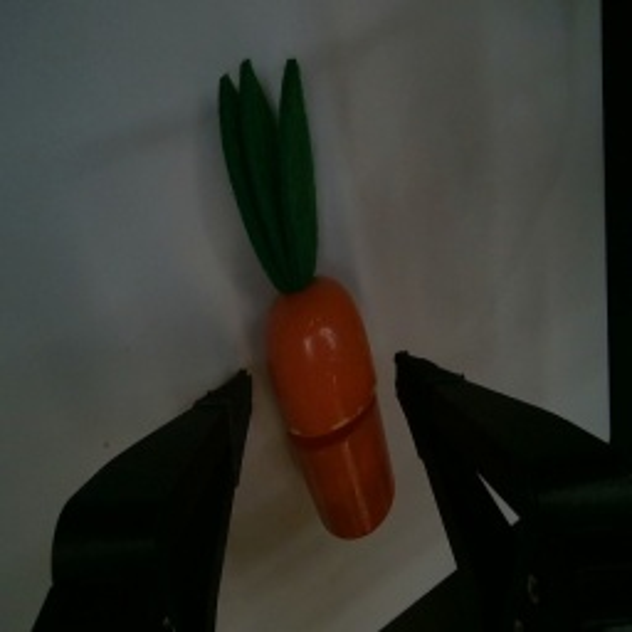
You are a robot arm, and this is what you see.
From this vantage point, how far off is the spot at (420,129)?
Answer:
5.7 inches
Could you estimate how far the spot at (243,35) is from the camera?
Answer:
4.8 inches
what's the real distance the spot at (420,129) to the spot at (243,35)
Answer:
2.7 inches
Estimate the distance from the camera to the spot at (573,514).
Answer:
2.8 inches
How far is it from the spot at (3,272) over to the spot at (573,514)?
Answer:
6.3 inches
